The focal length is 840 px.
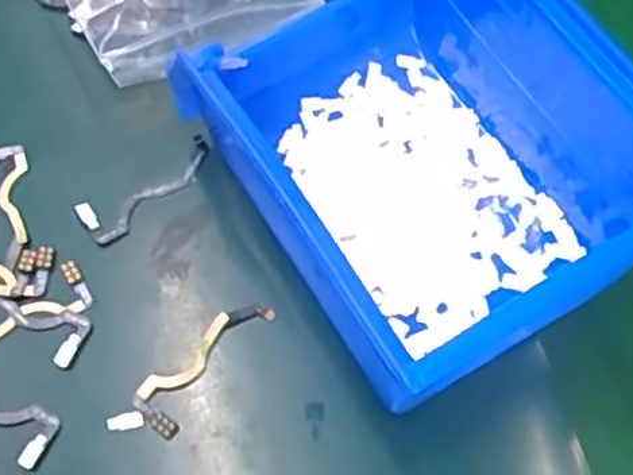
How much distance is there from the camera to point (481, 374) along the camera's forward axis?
0.272 meters

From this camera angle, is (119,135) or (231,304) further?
(119,135)

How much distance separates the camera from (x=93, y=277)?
287 millimetres

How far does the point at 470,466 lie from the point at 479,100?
13.1 cm

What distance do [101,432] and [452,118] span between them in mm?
164

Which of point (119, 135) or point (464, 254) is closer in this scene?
point (464, 254)

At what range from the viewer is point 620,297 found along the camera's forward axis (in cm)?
29.4

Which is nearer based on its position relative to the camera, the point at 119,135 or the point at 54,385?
the point at 54,385

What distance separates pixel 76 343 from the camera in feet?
0.903

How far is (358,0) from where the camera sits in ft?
0.977

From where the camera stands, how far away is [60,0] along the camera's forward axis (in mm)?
335

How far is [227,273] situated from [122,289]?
36 mm

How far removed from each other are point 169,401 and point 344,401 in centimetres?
5.6

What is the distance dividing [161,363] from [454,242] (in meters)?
0.106

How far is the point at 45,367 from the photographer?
0.272 m

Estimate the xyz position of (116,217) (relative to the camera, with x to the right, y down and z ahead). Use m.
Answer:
(-0.070, -0.007, 0.295)

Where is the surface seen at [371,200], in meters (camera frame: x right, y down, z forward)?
(0.019, -0.013, 0.296)

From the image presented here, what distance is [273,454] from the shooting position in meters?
0.264

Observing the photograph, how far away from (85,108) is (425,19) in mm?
133

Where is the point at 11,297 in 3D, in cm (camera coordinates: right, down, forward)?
(-10.4, 2.0, 28.3)

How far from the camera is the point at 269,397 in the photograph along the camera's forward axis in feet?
0.891
